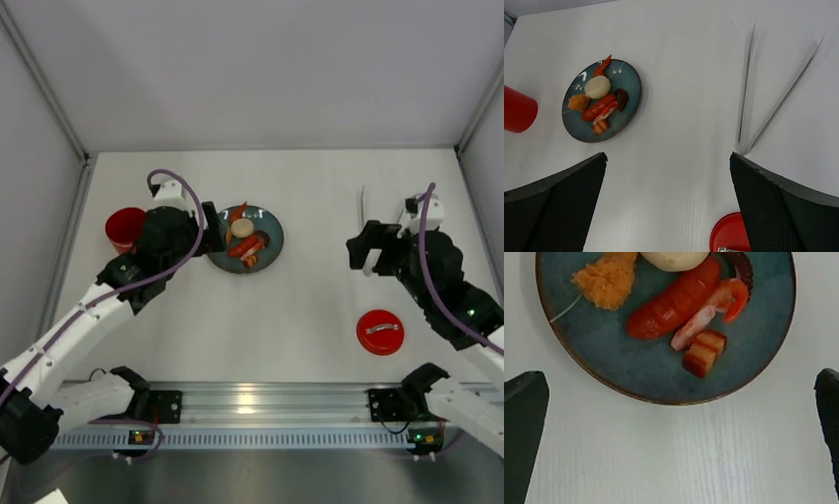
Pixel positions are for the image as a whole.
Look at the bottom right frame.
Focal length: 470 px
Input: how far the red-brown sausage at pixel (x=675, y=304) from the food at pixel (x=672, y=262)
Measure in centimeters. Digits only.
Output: 3.2
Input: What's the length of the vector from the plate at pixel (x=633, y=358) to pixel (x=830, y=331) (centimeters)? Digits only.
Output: 18.8
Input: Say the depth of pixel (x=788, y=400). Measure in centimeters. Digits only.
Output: 40.2
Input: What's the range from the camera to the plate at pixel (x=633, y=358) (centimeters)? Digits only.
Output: 35.3
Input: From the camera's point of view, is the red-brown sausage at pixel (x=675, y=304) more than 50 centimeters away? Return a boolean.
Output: False
